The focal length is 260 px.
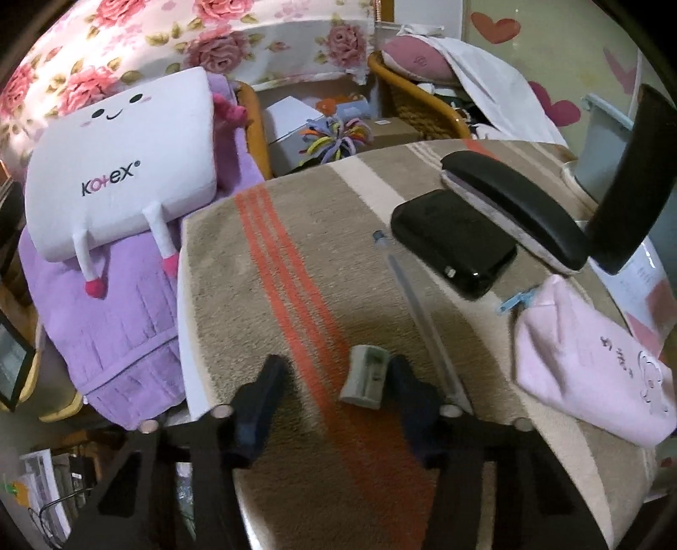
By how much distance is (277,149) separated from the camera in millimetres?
461

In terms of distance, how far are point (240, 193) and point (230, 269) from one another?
90 mm

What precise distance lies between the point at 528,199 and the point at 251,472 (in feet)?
0.85

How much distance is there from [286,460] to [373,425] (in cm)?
4.3

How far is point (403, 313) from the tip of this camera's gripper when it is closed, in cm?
4.6

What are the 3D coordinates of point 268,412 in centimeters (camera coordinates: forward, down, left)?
(8.5, 4.3, 2.4)

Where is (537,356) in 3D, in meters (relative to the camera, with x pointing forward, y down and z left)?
(0.100, 0.033, -0.104)

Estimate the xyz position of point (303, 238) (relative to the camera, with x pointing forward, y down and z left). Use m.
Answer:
(0.175, -0.037, 0.021)

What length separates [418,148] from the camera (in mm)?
258

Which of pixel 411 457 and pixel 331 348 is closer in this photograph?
pixel 411 457

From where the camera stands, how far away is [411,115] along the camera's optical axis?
577mm

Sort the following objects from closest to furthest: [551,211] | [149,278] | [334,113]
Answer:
[551,211] < [149,278] < [334,113]

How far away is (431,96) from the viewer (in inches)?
18.08

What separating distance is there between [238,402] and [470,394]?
108mm

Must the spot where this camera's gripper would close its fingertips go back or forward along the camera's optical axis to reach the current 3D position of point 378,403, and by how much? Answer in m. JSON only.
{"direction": "back", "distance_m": 0.023}

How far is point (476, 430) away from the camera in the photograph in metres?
0.06

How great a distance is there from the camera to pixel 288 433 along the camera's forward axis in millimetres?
106

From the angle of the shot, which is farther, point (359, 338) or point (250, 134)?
point (250, 134)

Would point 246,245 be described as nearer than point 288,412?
No

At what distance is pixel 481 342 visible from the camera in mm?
128

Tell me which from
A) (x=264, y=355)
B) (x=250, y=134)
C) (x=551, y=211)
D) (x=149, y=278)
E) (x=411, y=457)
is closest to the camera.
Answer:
(x=411, y=457)

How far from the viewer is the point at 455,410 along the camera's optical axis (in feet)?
0.24

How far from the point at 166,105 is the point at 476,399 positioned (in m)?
0.49

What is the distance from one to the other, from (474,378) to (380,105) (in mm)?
1017

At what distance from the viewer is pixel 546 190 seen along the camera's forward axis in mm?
227

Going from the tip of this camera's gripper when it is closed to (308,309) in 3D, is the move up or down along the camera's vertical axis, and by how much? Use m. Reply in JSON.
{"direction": "up", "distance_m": 0.026}

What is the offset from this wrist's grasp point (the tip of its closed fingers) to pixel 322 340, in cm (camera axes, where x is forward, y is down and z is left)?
(0.2, -1.0, 0.6)
